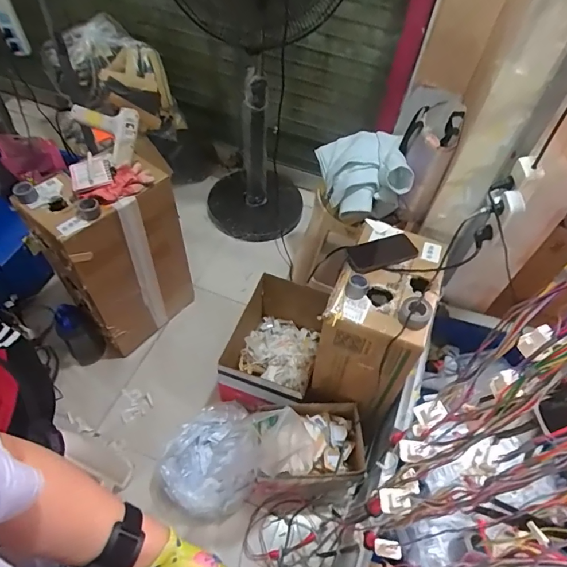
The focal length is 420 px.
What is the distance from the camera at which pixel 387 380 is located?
979 millimetres

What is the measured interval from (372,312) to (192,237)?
1049mm

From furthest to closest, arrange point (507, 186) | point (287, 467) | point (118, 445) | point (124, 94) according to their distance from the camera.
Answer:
point (124, 94) > point (118, 445) > point (287, 467) > point (507, 186)

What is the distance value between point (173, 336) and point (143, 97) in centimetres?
93.6

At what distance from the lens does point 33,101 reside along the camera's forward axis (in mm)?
2298

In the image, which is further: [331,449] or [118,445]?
[118,445]

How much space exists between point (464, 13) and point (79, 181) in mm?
1159

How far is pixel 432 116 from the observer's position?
3.856 feet

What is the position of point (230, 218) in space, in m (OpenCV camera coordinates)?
(-0.224, -0.275, 1.805)

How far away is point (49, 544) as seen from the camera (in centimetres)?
39.2

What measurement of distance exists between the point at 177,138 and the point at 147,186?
84.7cm

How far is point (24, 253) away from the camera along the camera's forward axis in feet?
4.618

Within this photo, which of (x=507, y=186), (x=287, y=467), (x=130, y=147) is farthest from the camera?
(x=130, y=147)

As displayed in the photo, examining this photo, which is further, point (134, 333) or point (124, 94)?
point (124, 94)

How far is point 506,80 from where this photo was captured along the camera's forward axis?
805 millimetres

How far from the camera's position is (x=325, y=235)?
135.2 cm

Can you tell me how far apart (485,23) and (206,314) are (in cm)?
124.7

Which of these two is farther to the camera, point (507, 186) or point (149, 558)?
point (507, 186)

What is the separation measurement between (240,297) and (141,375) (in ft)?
1.435

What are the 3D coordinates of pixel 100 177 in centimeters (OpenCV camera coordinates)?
(-46.0, -26.8, 106.5)

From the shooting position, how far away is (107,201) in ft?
3.410

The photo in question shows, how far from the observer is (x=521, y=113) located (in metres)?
0.833

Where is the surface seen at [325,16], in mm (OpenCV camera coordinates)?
(122, -772, 1222)
